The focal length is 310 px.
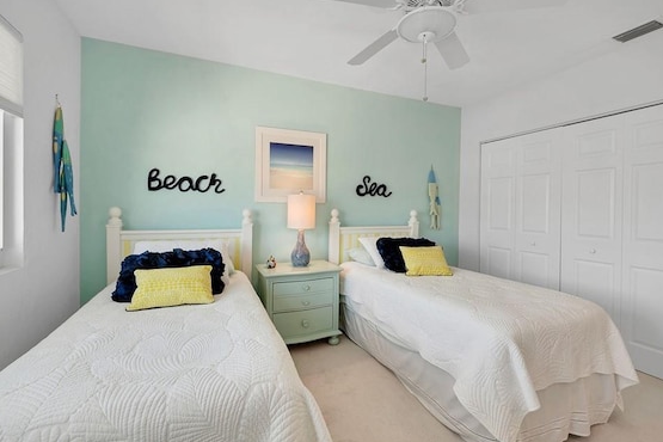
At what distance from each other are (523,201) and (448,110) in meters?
1.38

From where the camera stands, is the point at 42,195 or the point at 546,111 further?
the point at 546,111

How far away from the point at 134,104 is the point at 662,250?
4122 millimetres

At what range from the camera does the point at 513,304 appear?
1759 millimetres

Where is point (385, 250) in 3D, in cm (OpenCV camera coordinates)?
(49, 27, 279)

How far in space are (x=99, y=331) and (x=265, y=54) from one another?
2251 millimetres

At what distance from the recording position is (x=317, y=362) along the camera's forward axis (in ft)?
7.81

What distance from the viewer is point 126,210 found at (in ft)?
8.08

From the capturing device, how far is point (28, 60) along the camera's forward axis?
1687 mm

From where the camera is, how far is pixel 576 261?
268 centimetres

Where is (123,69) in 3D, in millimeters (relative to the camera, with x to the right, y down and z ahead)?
(-1618, -1173, 2454)

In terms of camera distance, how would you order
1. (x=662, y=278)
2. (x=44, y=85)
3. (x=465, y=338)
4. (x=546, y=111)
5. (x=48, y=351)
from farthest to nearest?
(x=546, y=111) → (x=662, y=278) → (x=44, y=85) → (x=465, y=338) → (x=48, y=351)

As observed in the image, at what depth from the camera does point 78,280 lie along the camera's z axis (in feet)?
7.59

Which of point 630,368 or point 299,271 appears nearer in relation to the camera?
point 630,368

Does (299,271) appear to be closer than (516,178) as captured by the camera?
Yes

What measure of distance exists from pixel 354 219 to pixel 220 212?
1334 mm

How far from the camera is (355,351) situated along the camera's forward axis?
101 inches

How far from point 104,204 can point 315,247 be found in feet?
5.88

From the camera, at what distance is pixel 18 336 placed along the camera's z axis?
157cm

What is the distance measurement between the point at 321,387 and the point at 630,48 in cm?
338

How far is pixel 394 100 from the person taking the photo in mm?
3421

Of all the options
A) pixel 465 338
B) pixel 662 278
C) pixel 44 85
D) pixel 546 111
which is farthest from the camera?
pixel 546 111

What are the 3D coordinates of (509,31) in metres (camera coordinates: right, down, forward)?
(1.25, -1.32, 2.19)
